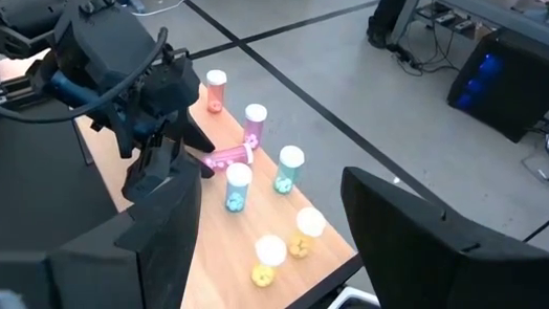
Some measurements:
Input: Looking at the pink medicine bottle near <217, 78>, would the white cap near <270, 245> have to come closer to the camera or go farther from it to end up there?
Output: farther
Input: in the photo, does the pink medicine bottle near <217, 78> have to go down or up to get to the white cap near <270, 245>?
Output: down
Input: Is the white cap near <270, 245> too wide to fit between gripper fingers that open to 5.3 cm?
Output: nope
